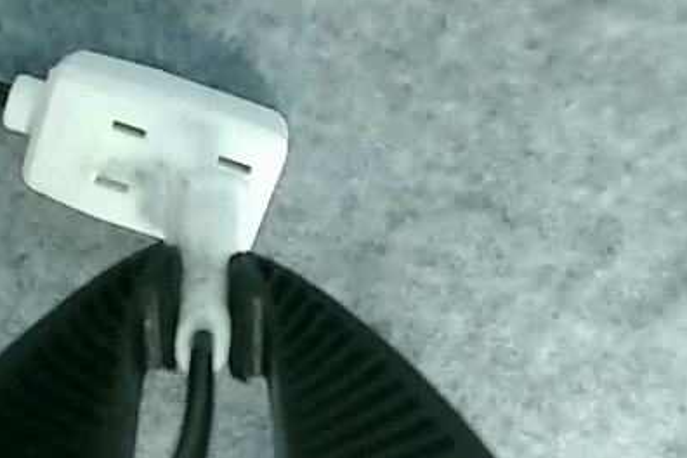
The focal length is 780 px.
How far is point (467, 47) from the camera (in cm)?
14.8
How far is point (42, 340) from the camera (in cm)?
10.2
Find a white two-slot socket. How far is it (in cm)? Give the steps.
Pixel: (120, 129)
Endpoints: (8, 103), (273, 192)
Size in the image = sqrt((273 - 8)^2 + (192 - 103)^2) = 280 px
True size ≈ 5.1 cm
Distance from the camera = focal length * true size / size in the image = 780 * 5.1 / 280 = 14.2 cm
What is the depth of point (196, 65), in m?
0.150
